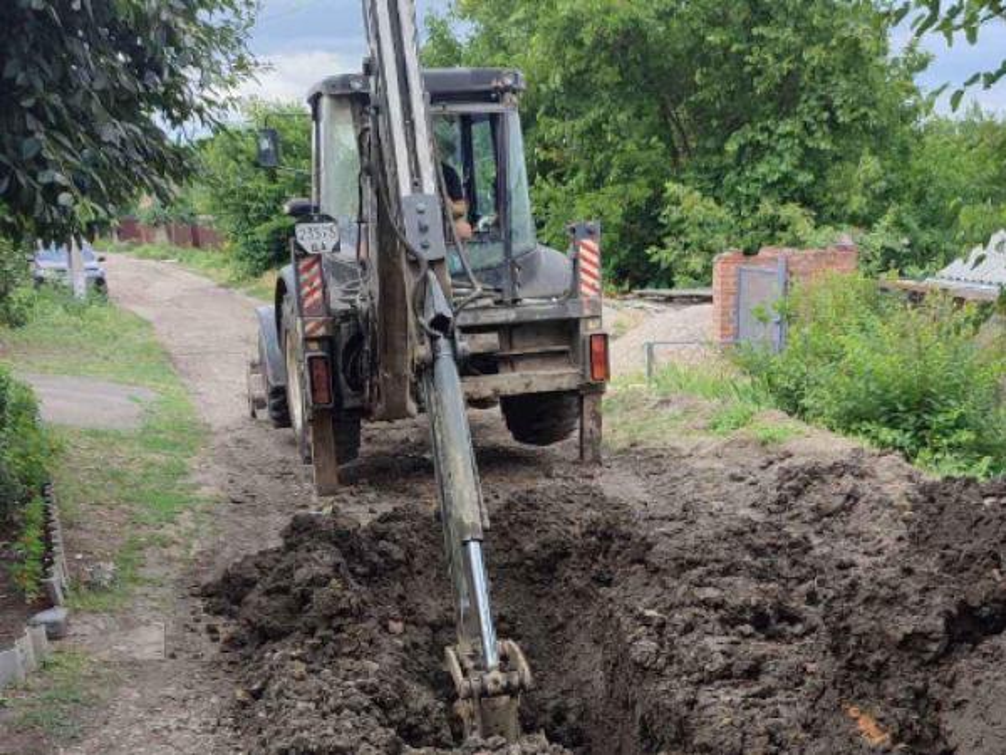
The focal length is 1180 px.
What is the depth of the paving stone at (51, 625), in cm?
603.5
